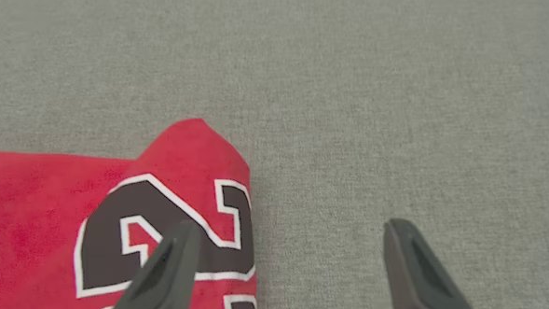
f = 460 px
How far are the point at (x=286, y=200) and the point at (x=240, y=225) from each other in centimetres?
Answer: Approximately 3.9 cm
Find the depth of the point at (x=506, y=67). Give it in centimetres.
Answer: Approximately 24.8 cm
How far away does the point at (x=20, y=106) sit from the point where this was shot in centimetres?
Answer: Approximately 27.6 cm
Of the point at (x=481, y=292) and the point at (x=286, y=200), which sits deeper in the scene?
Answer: The point at (x=286, y=200)
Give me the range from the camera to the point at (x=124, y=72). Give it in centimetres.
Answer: Approximately 28.1 cm
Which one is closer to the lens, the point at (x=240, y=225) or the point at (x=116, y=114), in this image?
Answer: The point at (x=240, y=225)
